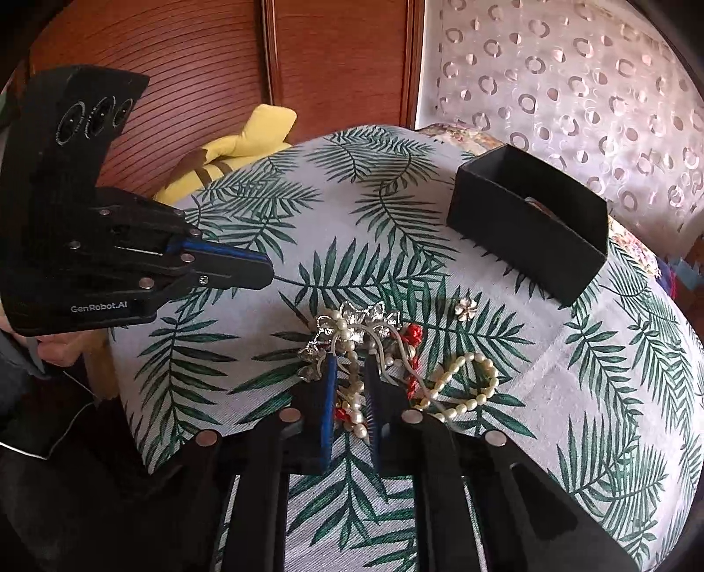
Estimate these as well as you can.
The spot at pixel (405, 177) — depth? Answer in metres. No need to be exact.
0.27
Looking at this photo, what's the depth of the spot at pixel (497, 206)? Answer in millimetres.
167
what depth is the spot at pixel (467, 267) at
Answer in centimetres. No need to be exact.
19
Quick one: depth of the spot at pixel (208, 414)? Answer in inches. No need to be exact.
5
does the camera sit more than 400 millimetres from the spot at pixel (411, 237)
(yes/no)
No
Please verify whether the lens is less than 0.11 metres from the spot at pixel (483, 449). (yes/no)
Yes
